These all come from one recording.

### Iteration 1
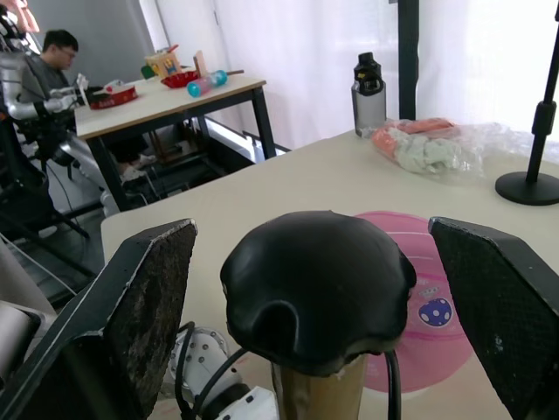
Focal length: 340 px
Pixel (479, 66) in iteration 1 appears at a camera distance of eighty-three centimetres.
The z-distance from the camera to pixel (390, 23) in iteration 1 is one hundred two centimetres.

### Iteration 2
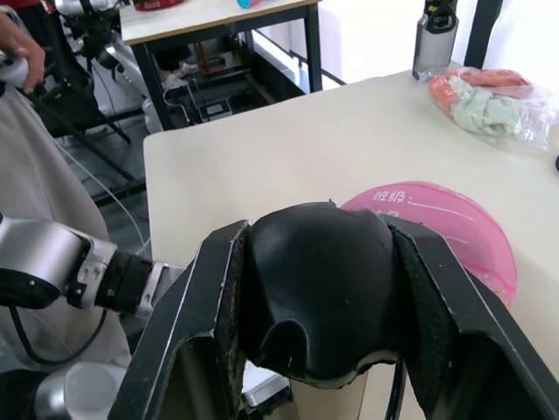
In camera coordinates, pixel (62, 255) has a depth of thirty-one centimetres.
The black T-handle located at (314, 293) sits seven centimetres from the camera.
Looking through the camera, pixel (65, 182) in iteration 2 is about sixty-five centimetres away.
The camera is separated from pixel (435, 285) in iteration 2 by six centimetres.
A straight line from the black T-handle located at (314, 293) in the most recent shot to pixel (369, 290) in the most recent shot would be one centimetre long.
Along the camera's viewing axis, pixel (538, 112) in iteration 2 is fifty-six centimetres out.
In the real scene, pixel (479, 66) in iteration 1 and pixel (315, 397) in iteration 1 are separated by ninety-seven centimetres, point to point.
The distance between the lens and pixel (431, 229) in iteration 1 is ten centimetres.
